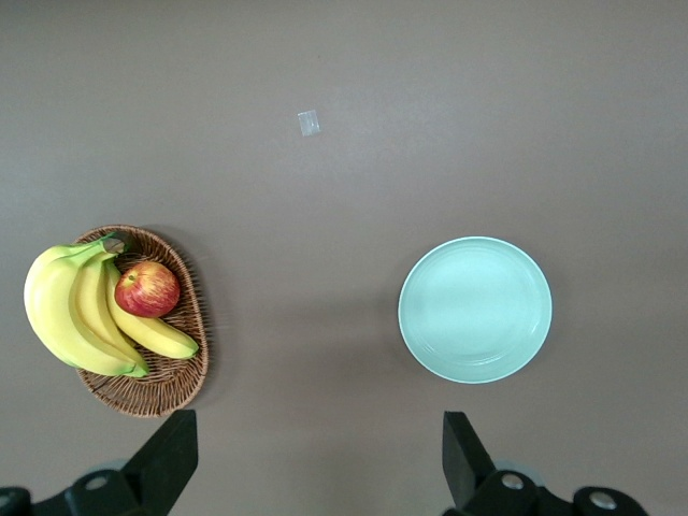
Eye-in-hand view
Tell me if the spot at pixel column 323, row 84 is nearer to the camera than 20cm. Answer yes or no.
no

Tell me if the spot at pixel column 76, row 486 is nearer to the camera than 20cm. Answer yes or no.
yes

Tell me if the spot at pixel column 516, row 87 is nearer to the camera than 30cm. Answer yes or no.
no

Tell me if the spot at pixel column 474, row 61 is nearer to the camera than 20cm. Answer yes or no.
no

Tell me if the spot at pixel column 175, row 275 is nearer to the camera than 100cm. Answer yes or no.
yes

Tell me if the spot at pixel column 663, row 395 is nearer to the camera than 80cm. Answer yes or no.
yes

